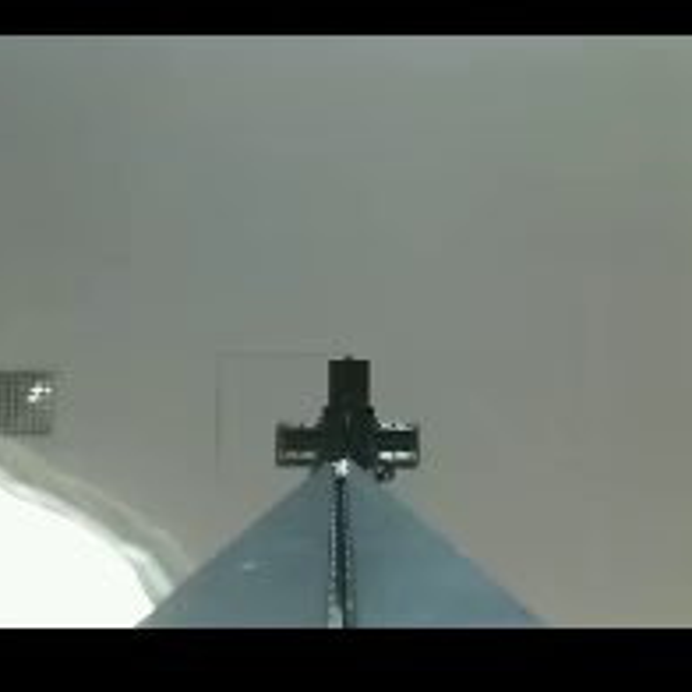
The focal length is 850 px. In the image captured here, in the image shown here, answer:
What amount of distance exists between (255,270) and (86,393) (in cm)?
11.5

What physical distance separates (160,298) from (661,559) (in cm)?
30.0

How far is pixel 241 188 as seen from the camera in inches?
18.23

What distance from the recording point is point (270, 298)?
45.9 centimetres

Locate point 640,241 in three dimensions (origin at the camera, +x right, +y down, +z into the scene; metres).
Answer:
(0.156, -0.055, 0.453)

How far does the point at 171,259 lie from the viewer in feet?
1.52

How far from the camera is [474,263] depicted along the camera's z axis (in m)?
0.46

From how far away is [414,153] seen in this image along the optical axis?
18.13 inches

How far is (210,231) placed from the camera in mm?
463

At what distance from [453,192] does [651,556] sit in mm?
218

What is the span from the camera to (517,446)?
17.79 inches

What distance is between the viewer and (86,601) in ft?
1.49

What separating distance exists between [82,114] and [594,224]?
287mm

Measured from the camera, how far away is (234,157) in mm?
464

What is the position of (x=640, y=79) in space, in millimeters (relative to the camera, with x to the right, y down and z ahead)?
(158, -143, 458)

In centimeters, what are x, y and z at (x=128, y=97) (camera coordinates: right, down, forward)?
(-12.0, -13.8, 46.8)

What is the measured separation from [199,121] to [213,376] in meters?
0.14

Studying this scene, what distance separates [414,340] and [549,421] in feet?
0.27
